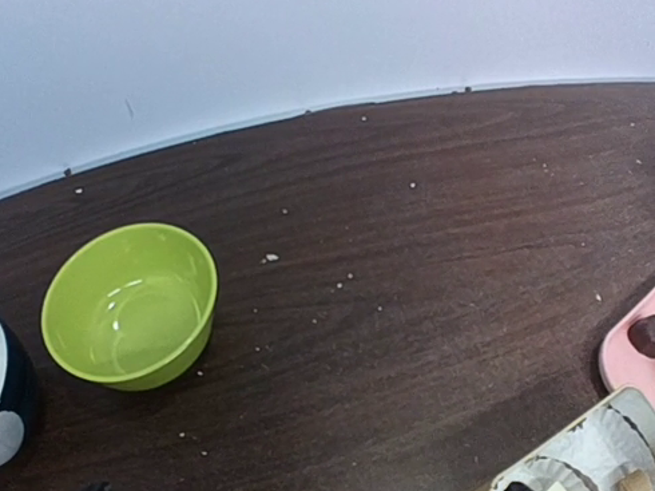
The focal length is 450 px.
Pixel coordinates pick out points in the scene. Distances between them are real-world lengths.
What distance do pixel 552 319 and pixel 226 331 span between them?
0.745ft

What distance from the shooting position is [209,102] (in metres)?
0.442

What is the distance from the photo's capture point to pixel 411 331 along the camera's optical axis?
287 mm

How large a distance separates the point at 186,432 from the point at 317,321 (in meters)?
0.110

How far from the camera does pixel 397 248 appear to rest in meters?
0.334

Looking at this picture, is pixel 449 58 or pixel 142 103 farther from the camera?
pixel 449 58

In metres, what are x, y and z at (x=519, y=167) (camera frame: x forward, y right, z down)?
(0.399, 0.182, -0.075)

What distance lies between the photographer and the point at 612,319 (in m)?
0.289

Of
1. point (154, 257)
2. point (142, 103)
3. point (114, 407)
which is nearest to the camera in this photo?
point (114, 407)

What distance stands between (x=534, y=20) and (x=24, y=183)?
0.628m

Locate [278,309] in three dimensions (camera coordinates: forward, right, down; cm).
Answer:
(29.9, -3.3, 4.3)

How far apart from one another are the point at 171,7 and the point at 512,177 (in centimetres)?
34.9

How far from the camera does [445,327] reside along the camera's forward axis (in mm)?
289

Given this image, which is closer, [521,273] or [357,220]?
[521,273]

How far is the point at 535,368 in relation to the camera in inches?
10.47

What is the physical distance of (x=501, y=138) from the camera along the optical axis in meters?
0.430

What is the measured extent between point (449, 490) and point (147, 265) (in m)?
0.238

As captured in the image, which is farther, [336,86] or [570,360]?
[336,86]

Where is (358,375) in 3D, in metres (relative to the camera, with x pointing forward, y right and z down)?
(0.266, 0.020, 0.079)

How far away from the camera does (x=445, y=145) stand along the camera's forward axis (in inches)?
16.51

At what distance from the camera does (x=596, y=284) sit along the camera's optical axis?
310 mm

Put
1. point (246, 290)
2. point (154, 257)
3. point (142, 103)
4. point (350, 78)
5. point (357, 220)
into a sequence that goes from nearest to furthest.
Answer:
1. point (154, 257)
2. point (246, 290)
3. point (357, 220)
4. point (142, 103)
5. point (350, 78)

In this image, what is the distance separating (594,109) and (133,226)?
0.534 meters
